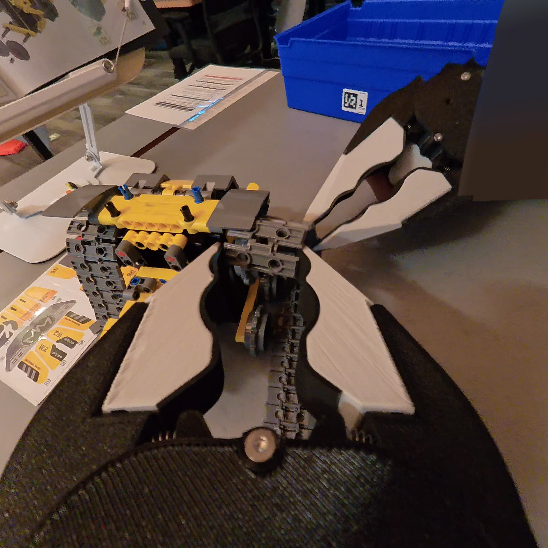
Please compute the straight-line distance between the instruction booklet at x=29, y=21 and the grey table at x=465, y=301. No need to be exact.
Around 18 inches, point to point.
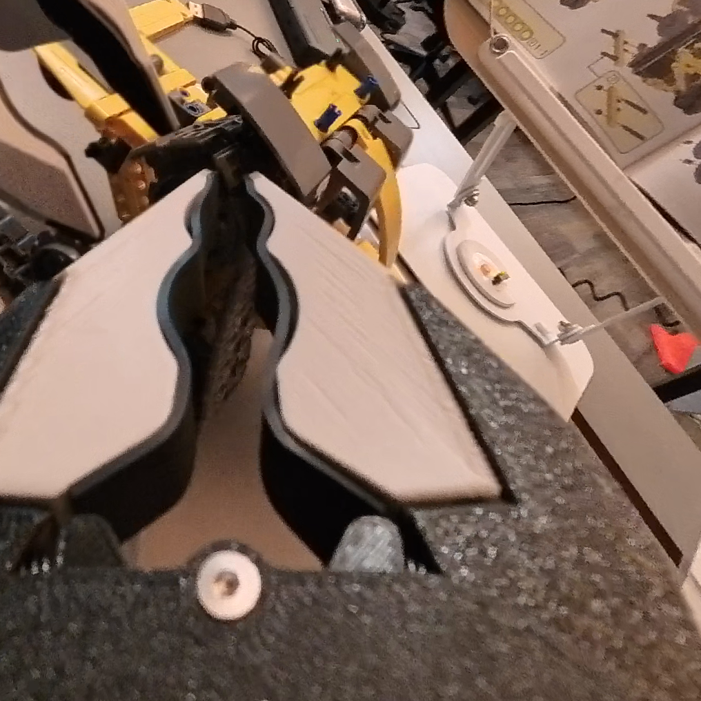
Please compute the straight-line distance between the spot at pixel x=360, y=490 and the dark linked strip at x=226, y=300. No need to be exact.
Around 4 inches, point to point.
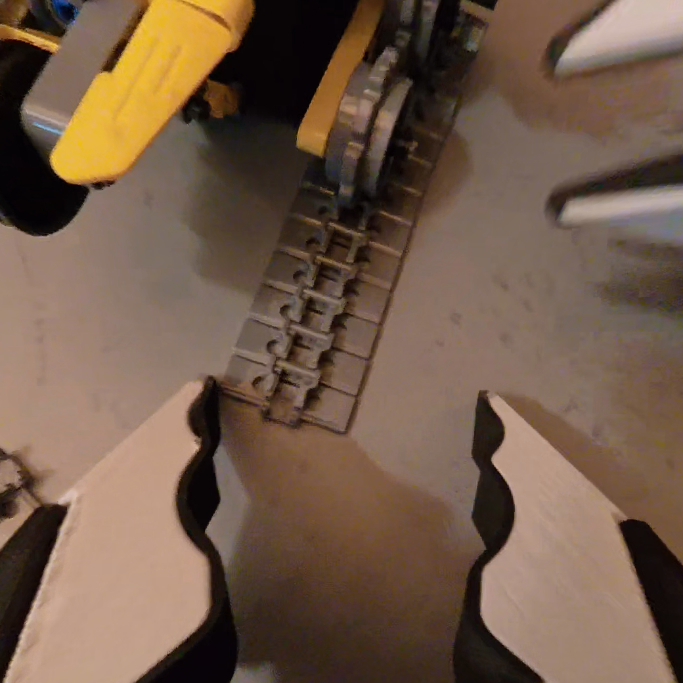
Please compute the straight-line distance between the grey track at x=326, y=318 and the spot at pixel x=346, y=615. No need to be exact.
Around 3 inches, point to point.
